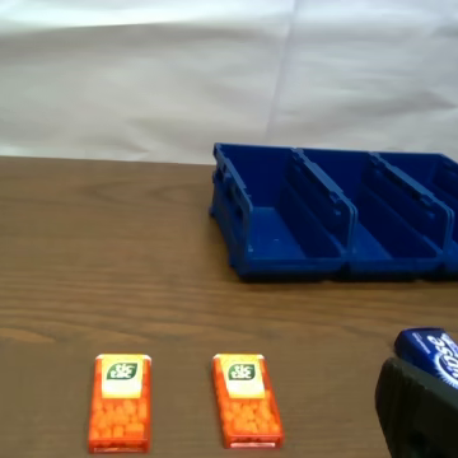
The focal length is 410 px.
Operator: in my own camera frame should I move up or down so I'm pointing straight at the orange box at (120,406)
Robot: Down
Operator: left or right for the blue tray at (323,211)
Robot: Right
Operator: How close are the fingertips to the blue candy packet, distance-wise?
Robot: 29.5 cm
